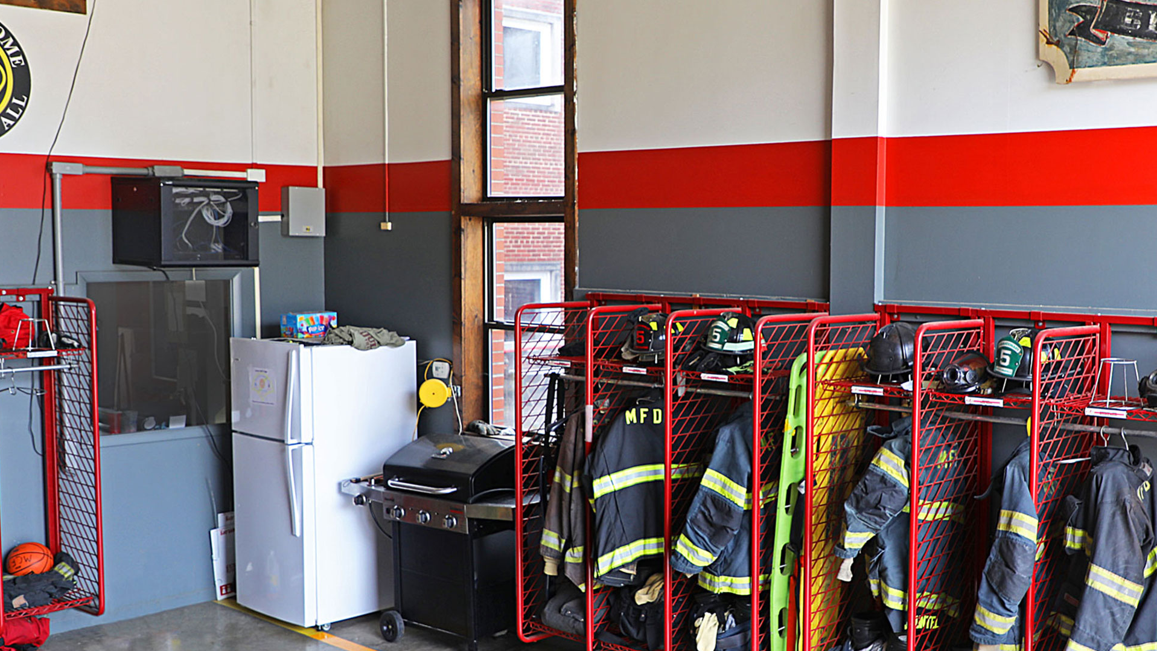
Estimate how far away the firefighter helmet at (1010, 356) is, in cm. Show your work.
Edges: (1012, 329), (1012, 378)
Real size ≈ 15.5 cm
Apparent size = 378 - 329 = 49 px
Focal length ≈ 1250 px
Distance from the camera = focal length · real size / apparent size = 1250 · 15.5 / 49 = 395.4 cm
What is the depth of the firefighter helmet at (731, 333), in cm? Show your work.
Edges: (702, 338), (754, 338)
Real size ≈ 19.0 cm
Apparent size = 754 - 702 = 52 px
Distance from the camera = focal length · real size / apparent size = 1250 · 19.0 / 52 = 456.7 cm
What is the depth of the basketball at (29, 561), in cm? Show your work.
Edges: (4, 562), (53, 555)
Real size ≈ 23.2 cm
Apparent size = √((53 - 4)² + (562 - 555)²) = 49 px
Distance from the camera = focal length · real size / apparent size = 1250 · 23.2 / 49 = 591.8 cm
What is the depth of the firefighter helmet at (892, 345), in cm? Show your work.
Edges: (860, 358), (913, 358)
Real size ≈ 17.4 cm
Apparent size = 913 - 860 = 53 px
Distance from the camera = focal length · real size / apparent size = 1250 · 17.4 / 53 = 410.4 cm
